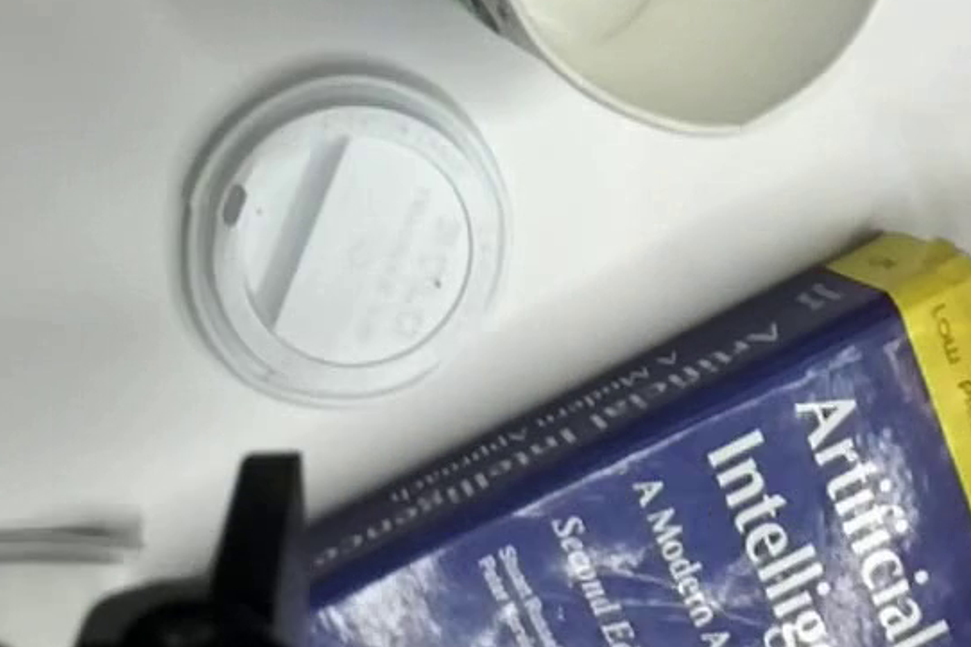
To pick up the lid @ (344, 196), how wide is it across in cm? Answer in JSON. Answer: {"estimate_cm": 8.4}
So how far away from us is the lid @ (344, 196) in this picture in cm? Answer in JSON. Answer: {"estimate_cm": 34.6}
